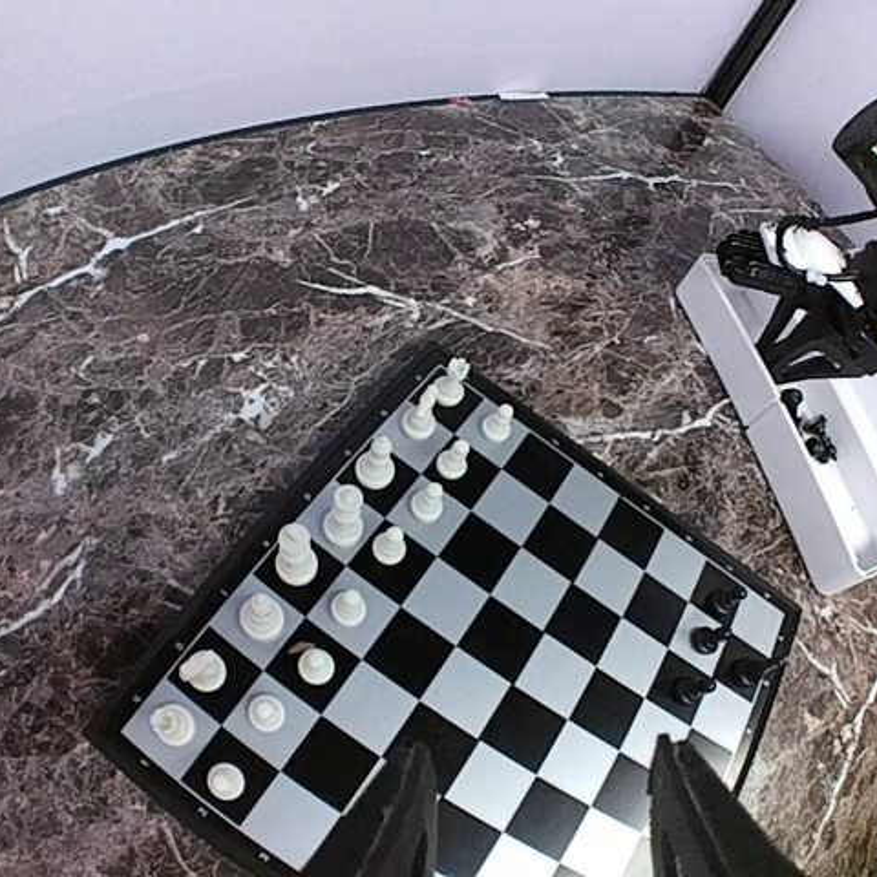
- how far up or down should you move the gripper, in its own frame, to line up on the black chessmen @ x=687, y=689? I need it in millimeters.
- down by 153 millimetres
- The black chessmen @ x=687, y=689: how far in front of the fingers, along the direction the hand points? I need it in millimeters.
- roughly 161 millimetres
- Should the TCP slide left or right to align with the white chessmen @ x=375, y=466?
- left
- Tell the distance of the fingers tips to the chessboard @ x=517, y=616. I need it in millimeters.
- roughly 208 millimetres
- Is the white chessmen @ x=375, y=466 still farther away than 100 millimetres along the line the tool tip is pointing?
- yes
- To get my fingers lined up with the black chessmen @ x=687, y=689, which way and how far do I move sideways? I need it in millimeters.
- right by 79 millimetres
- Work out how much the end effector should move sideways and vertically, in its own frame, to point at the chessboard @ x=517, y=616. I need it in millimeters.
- left by 9 millimetres, down by 112 millimetres
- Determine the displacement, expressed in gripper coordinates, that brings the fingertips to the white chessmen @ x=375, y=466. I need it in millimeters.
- left by 79 millimetres, down by 46 millimetres, forward by 206 millimetres
